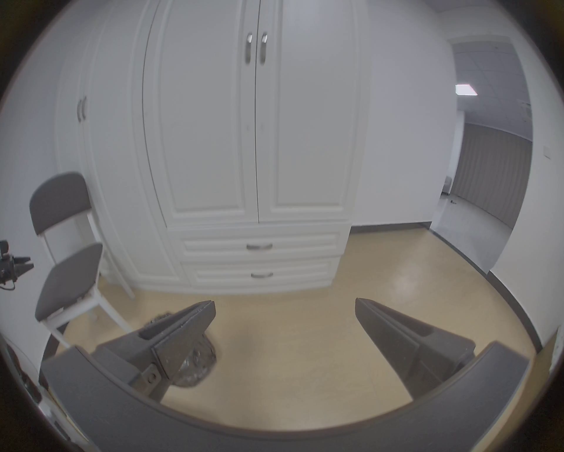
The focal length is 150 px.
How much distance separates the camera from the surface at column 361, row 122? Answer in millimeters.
approximately 439 millimeters

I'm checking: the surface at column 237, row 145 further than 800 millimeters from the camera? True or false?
false

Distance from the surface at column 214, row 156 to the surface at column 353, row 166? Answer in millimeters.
approximately 497 millimeters

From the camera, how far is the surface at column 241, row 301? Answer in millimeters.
approximately 767 millimeters

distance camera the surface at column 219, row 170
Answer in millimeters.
approximately 479 millimeters

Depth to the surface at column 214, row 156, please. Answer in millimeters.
approximately 454 millimeters

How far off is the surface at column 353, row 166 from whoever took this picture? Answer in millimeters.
approximately 521 millimeters

